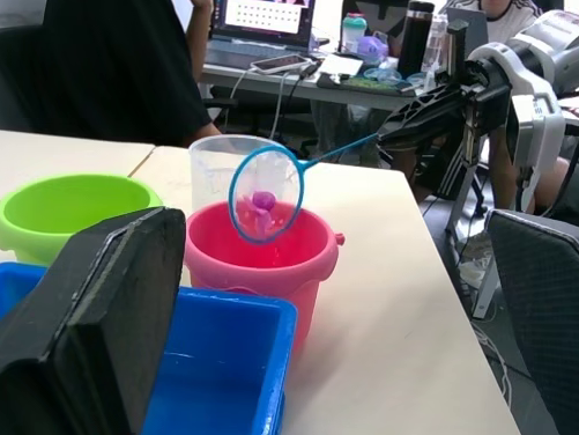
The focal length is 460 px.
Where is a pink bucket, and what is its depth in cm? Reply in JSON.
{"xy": [236, 271], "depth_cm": 27.6}
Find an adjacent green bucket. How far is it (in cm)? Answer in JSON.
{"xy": [36, 219], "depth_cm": 34.4}
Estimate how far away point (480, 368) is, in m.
0.343
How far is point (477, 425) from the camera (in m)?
0.295
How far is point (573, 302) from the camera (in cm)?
7.0
